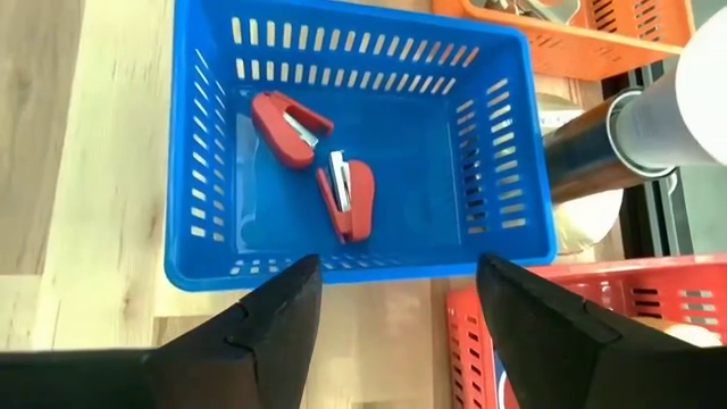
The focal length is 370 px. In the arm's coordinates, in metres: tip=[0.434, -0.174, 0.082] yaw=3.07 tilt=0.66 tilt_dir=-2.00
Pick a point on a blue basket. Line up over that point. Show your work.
Blue basket: at (417, 78)
Spot straight below the gripper: (381, 272)
Gap right in the image ≈ 0.032 m
Gap up in the image ≈ 0.106 m
Image right, in the arm's axes = (cos(yaw), sin(yaw)) = (cos(3.07), sin(3.07)) = (-0.997, 0.072)
Image up, in the arm's axes = (-sin(yaw), cos(yaw)) = (-0.072, -0.997)
Move = gap right × image right + gap up × image up = 0.032 × (-0.997, 0.072) + 0.106 × (-0.072, -0.997) = (-0.040, -0.103) m
Target = tip + move = (0.434, -0.174) + (-0.040, -0.103) = (0.394, -0.277) m
Distance to move = √((-0.040)² + (-0.103)²) = 0.110 m
Lined up before the move (within 0.02 m)? 0.110 ≥ 0.02, so no
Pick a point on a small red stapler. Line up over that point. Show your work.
Small red stapler: at (289, 124)
Spot straight below the gripper: (381, 272)
Gap right in the image ≈ -0.034 m
Gap up in the image ≈ 0.072 m
Image right, in the arm's axes = (cos(yaw), sin(yaw)) = (cos(3.07), sin(3.07)) = (-0.997, 0.072)
Image up, in the arm's axes = (-sin(yaw), cos(yaw)) = (-0.072, -0.997)
Move = gap right × image right + gap up × image up = -0.034 × (-0.997, 0.072) + 0.072 × (-0.072, -0.997) = (0.029, -0.074) m
Target = tip + move = (0.434, -0.174) + (0.029, -0.074) = (0.463, -0.248) m
Distance to move = √(0.029² + (-0.074)²) = 0.079 m
Lined up before the move (within 0.02 m)? 0.079 ≥ 0.02, so no
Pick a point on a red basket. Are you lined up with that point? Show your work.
Red basket: at (670, 289)
Spot straight below the gripper: (381, 272)
Gap right in the image ≈ 0.182 m
Gap up in the image ≈ -0.004 m
Image right, in the arm's axes = (cos(yaw), sin(yaw)) = (cos(3.07), sin(3.07)) = (-0.997, 0.072)
Image up, in the arm's axes = (-sin(yaw), cos(yaw)) = (-0.072, -0.997)
Move = gap right × image right + gap up × image up = 0.182 × (-0.997, 0.072) + (-0.004) × (-0.072, -0.997) = (-0.181, 0.017) m
Target = tip + move = (0.434, -0.174) + (-0.181, 0.017) = (0.253, -0.157) m
Distance to move = √((-0.181)² + 0.017²) = 0.182 m
Lined up (within 0.02 m)? 0.182 ≥ 0.02, so no
